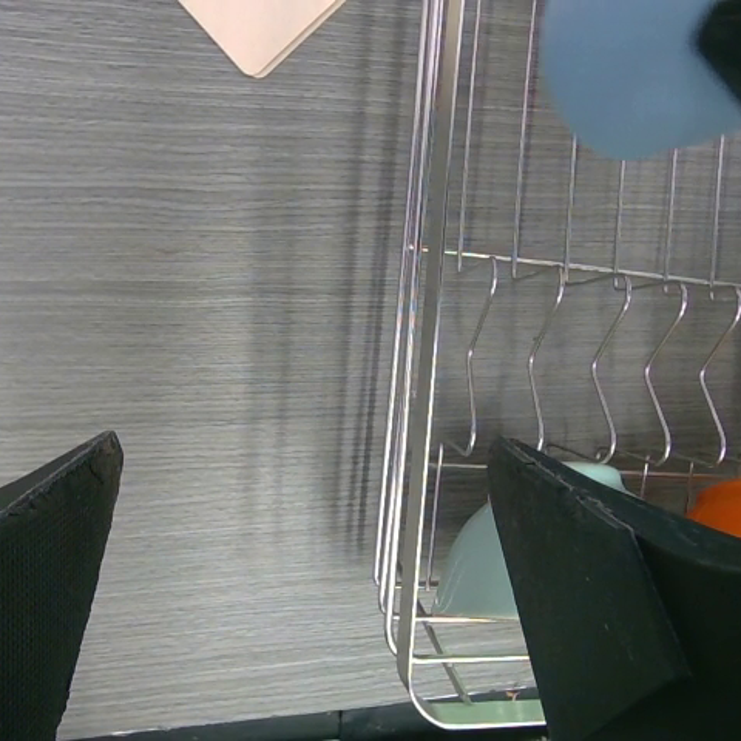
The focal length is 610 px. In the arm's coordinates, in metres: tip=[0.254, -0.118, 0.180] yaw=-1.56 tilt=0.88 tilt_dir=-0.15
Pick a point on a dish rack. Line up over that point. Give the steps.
Dish rack: pixel (602, 309)
Going straight down, the gripper lands at: (251, 404)
Error right in the image ≈ 0.201 m
Error up in the image ≈ 0.053 m
Image right, in the arm's axes = (cos(yaw), sin(yaw)) = (cos(-1.56), sin(-1.56)) = (0.011, -1.000)
Image up, in the arm's axes = (-sin(yaw), cos(yaw)) = (1.000, 0.011)
Move = error right · image right + error up · image up = 0.201 · (0.011, -1.000) + 0.053 · (1.000, 0.011) = (0.055, -0.200) m
Goal = tip + move = (0.254, -0.118) + (0.055, -0.200) = (0.309, -0.318) m
Length of the move = √(0.055² + (-0.200)²) = 0.207 m
Lined up before the move (within 0.02 m)? 0.207 ≥ 0.02, so no
